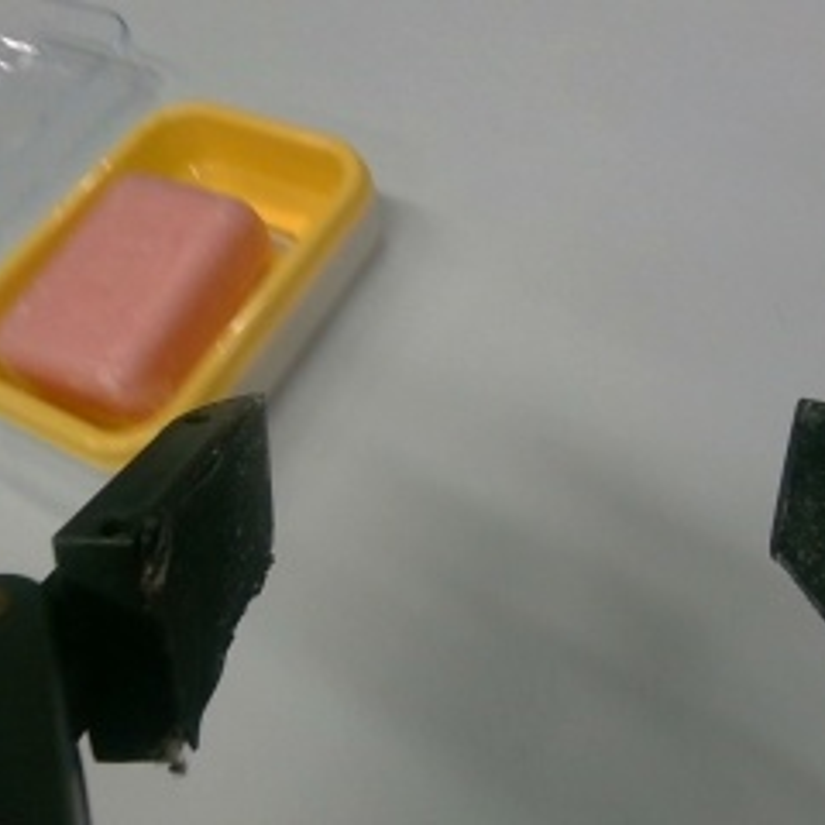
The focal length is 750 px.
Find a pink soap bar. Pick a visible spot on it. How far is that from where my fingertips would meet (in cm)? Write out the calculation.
Where the fingertips would meet: pixel (508, 455), depth ~ 11.2 cm
Pink soap bar: pixel (132, 297), depth ~ 21.5 cm
Ahead = object depth - fingertip depth = 21.5 - 11.2 = 10.3 cm
Right of the fingertips ~ -10.0 cm
Down from the fingertips ~ -4.0 cm
Straight-line distance = sqrt(ahead**2 + right**2 + down**2) = sqrt(10.3**2 + (-10.0)**2 + (-4.0)**2) = 14.9 cm
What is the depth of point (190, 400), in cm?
20.3
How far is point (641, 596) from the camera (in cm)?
20.1
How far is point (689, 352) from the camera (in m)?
0.24
